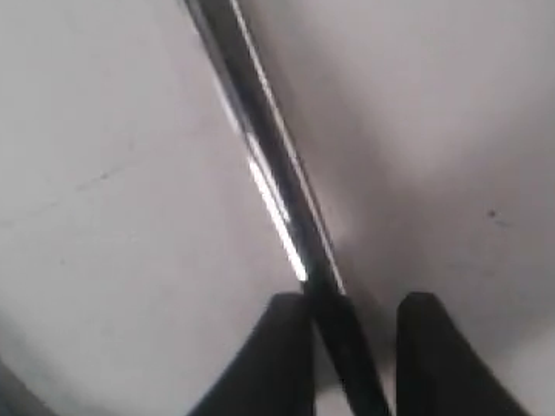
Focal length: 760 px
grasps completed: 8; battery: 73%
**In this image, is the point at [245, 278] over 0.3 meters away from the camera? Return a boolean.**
False

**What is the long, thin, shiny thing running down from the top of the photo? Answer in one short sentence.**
It is a thin, shiny metal rod or handle.

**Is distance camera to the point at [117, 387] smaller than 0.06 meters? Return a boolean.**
False

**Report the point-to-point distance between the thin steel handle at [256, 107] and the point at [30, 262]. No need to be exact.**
Approximately 0.04 meters

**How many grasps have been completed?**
8 grasps

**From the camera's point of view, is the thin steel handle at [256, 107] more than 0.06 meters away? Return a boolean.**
True

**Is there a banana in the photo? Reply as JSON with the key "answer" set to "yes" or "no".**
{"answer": "no"}

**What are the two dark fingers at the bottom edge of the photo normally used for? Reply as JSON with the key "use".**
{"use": "gripping and holding objects"}

